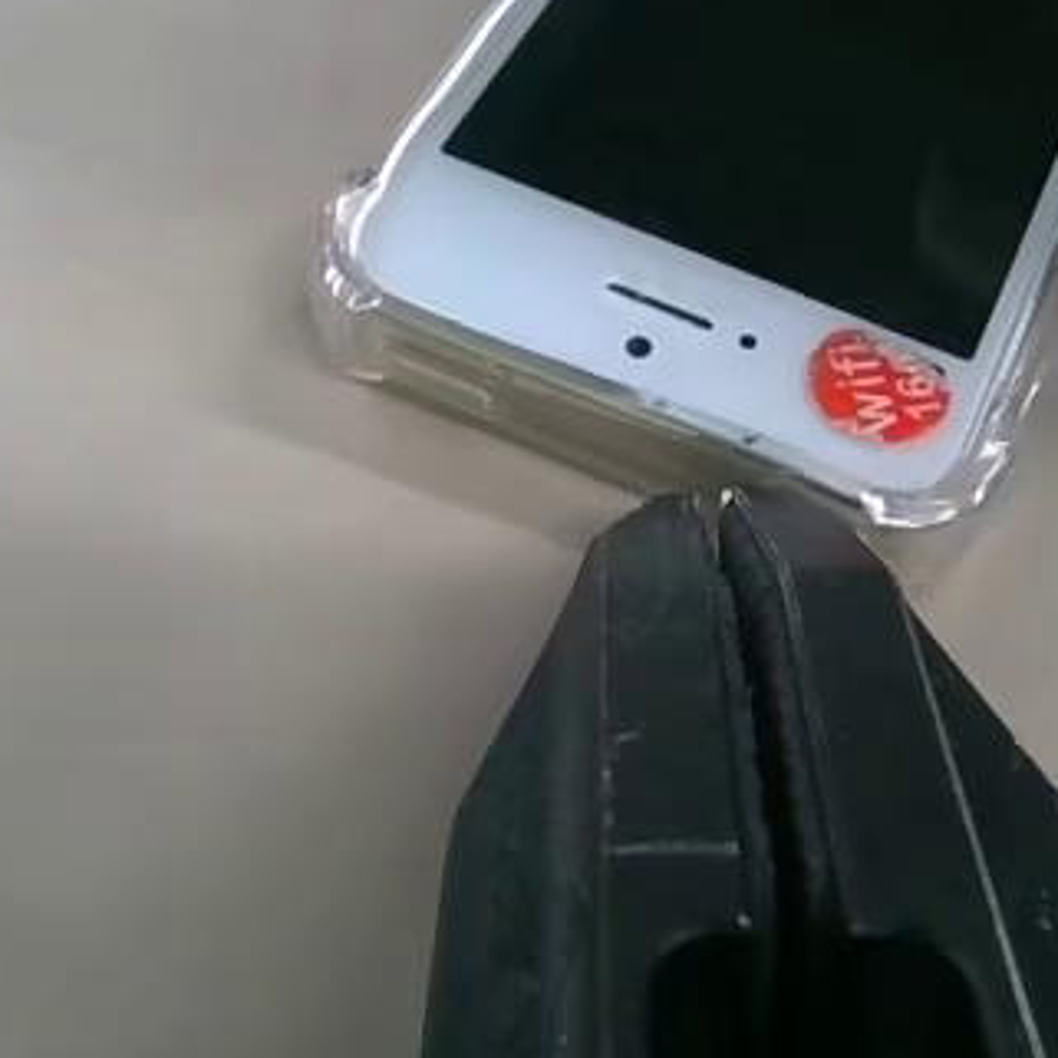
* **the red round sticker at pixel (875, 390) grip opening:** 0.01m
